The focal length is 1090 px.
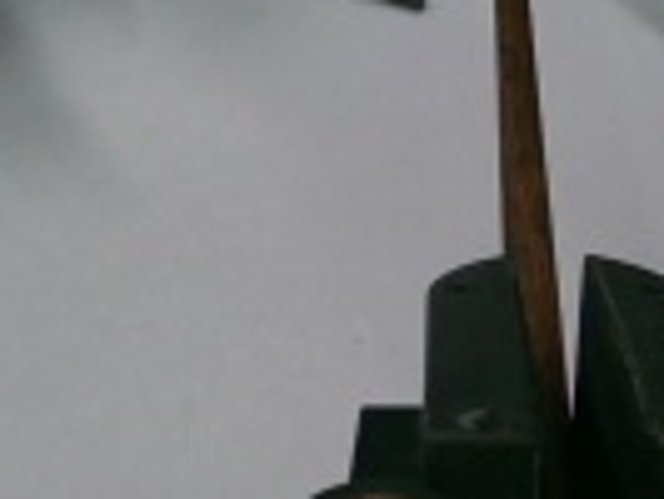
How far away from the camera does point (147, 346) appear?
0.238 m

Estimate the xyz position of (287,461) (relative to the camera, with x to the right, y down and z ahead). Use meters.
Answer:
(-0.008, 0.041, 0.212)

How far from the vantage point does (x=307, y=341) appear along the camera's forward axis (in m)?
0.229

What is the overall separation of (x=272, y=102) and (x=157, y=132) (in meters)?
0.030

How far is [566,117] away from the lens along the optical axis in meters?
0.251

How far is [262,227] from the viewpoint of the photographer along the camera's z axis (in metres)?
0.252

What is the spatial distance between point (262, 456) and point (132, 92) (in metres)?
0.120

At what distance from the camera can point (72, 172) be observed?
27.9cm

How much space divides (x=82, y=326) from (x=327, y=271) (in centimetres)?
5.6

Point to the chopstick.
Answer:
(511, 42)

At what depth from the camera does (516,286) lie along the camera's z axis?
9.6cm

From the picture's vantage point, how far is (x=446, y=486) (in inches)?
2.88

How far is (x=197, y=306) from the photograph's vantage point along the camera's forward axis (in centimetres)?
24.2

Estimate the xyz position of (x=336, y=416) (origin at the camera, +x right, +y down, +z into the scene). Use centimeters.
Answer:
(0.2, 3.3, 21.5)

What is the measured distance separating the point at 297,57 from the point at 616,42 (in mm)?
82
